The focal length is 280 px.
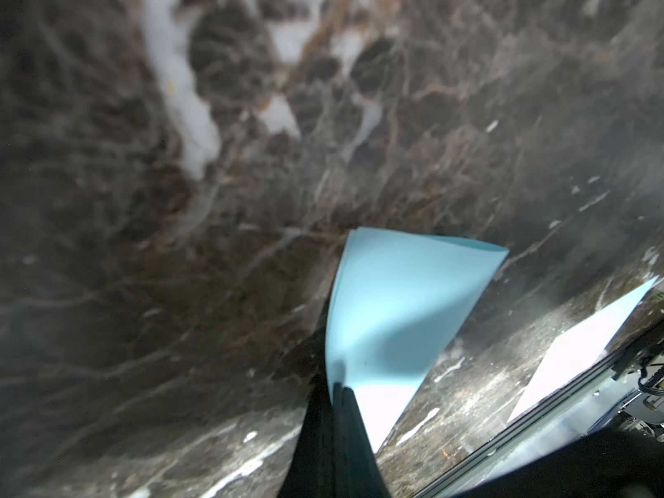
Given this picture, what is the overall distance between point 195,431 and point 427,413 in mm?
121

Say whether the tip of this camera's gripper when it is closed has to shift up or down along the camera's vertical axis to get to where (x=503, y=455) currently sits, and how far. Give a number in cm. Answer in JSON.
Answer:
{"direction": "down", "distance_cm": 16.3}

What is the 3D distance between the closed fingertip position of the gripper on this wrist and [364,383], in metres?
0.012

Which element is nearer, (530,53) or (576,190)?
(530,53)

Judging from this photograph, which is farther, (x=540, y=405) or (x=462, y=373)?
(x=540, y=405)

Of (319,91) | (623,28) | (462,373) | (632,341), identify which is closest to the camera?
(319,91)

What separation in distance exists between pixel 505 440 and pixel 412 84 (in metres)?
0.360

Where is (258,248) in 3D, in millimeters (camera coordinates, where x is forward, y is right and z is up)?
(58, -15, 0)

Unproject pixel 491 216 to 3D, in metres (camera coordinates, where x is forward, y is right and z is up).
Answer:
(0.086, 0.050, 0.010)

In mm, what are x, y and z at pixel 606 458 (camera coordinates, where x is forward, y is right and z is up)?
(79, 78, -56)

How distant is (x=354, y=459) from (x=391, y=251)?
0.047 meters

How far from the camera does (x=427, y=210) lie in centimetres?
7.3

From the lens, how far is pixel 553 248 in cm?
11.5

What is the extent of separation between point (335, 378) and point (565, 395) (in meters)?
0.351

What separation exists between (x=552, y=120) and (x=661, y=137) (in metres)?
0.075

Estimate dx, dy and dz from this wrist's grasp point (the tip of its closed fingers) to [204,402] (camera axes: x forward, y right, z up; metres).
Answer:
(-0.021, -0.036, 0.010)

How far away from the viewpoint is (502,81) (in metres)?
0.061

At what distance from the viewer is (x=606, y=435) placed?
0.277 feet

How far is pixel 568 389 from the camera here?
11.63 inches

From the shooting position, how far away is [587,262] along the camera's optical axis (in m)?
0.139

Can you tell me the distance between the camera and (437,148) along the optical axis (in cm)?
6.4

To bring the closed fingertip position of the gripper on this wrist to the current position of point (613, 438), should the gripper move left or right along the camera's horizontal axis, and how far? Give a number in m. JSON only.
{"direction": "right", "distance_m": 0.082}

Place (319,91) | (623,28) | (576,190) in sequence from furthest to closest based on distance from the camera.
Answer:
(576,190) > (623,28) > (319,91)

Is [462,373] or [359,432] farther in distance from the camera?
[462,373]

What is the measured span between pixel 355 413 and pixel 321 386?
0.055ft

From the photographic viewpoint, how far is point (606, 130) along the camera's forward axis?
0.088 metres

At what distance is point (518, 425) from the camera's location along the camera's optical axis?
0.285 meters
